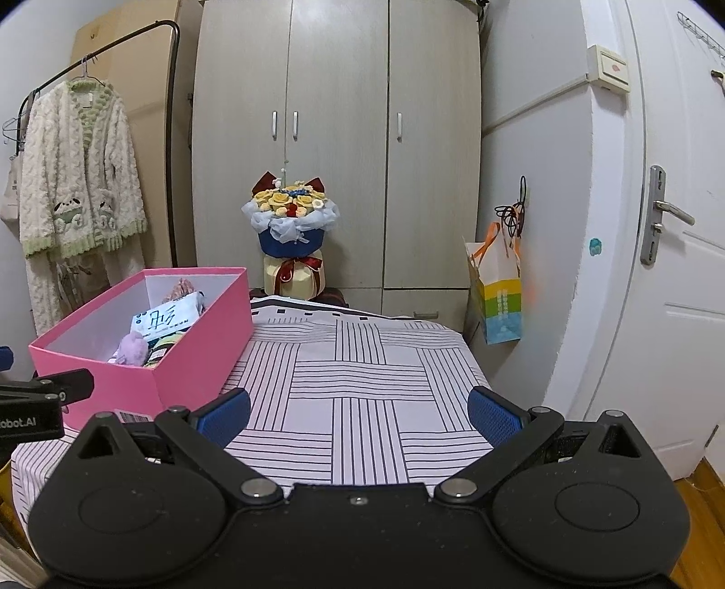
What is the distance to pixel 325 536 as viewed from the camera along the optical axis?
4.5cm

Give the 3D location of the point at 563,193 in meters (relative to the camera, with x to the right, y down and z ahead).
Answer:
(0.461, -0.270, 0.618)

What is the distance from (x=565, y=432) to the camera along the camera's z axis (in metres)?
0.079

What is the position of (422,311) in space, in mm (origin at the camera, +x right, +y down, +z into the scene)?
(253, -9, 1305)

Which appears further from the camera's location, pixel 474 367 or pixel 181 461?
pixel 474 367

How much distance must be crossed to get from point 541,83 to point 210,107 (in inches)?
41.61

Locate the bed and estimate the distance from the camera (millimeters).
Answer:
(363, 385), 426 millimeters

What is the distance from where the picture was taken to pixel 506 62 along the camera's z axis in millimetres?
811

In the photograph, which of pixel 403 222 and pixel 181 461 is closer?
pixel 181 461

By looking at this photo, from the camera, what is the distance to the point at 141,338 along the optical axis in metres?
0.334

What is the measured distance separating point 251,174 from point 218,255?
0.319 meters

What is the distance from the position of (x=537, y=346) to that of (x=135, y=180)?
1453mm

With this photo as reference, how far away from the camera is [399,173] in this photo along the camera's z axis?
109.7cm

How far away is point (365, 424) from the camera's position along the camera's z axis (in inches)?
14.20

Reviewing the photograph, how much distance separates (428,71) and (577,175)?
2.372ft

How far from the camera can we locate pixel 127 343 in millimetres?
318

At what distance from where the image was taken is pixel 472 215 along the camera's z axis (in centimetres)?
116.7

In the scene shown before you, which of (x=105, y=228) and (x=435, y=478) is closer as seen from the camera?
(x=435, y=478)
